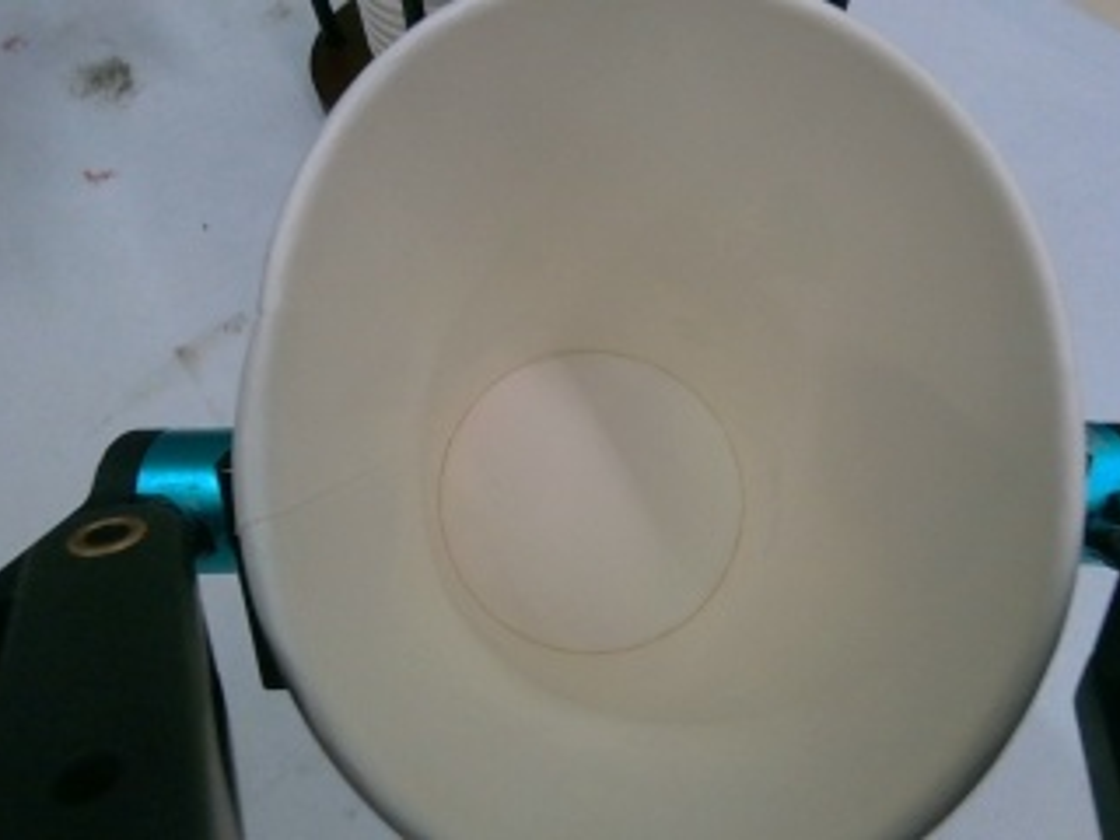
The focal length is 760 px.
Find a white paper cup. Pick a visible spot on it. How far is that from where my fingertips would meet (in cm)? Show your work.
Where the fingertips would meet: pixel (615, 463), depth ≈ 11.2 cm
White paper cup: pixel (656, 439), depth ≈ 11.3 cm
Ahead = object depth - fingertip depth = 11.3 - 11.2 = 0.1 cm
Right of the fingertips ≈ 0.6 cm
Down from the fingertips ≈ -0.4 cm
Straight-line distance = √(ahead² + right² + down²) = √(0.1² + 0.6² + (-0.4)²) = 0.7 cm
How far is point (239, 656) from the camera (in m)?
0.18
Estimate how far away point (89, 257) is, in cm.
24.9
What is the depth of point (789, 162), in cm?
8.4
